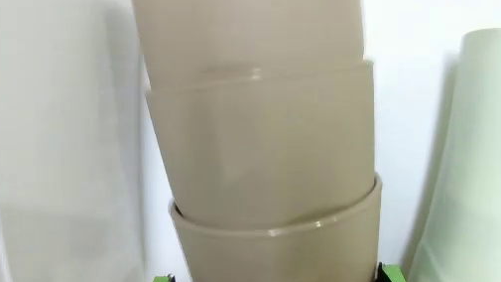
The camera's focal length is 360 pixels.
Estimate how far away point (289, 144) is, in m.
0.10
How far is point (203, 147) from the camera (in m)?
0.10
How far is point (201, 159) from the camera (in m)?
0.10
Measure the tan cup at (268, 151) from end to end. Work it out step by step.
Real size ≈ 6.7 cm
Opposite edges: (165, 165), (373, 137)
Size in pixels = √((373 - 165)² + (165 - 137)²) = 210 px
